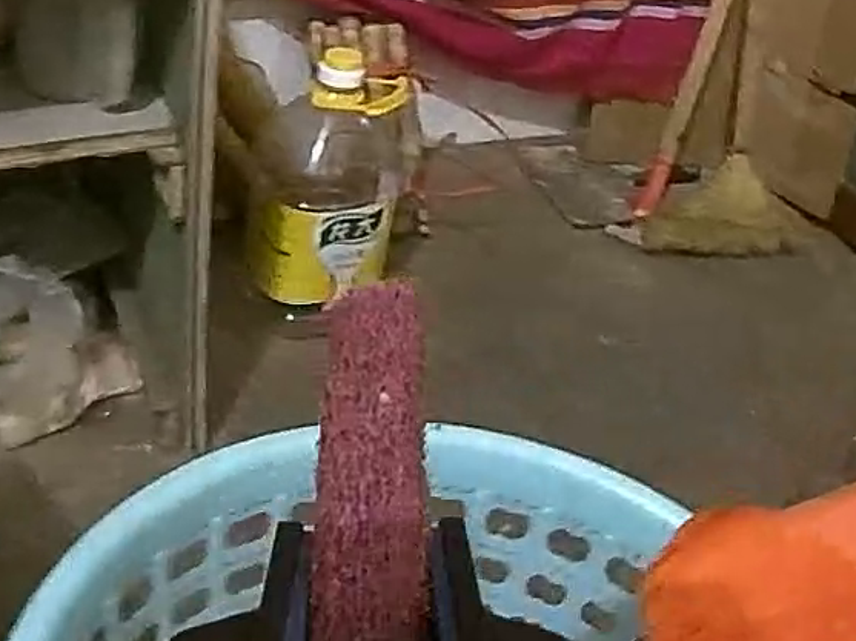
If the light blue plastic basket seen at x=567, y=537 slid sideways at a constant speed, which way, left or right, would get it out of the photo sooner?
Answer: right
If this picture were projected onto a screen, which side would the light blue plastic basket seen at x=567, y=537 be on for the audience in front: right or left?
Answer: right
